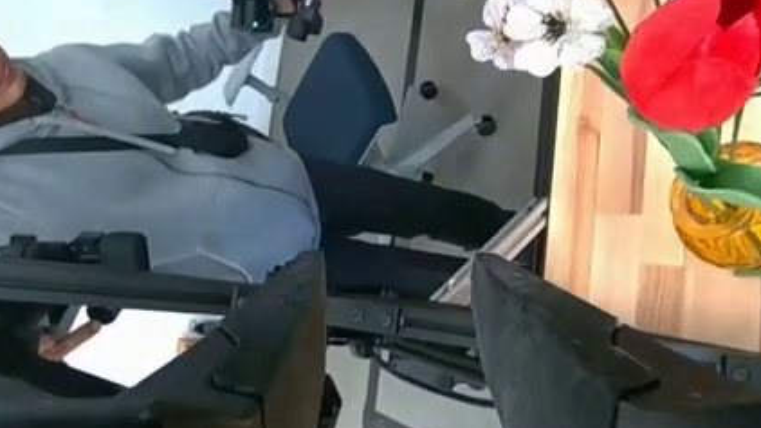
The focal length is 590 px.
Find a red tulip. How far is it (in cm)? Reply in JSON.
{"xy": [698, 47], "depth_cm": 12.4}
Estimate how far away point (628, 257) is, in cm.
45.8
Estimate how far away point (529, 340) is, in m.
0.078
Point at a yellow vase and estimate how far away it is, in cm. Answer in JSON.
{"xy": [740, 237], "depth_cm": 31.4}
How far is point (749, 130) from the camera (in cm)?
39.7
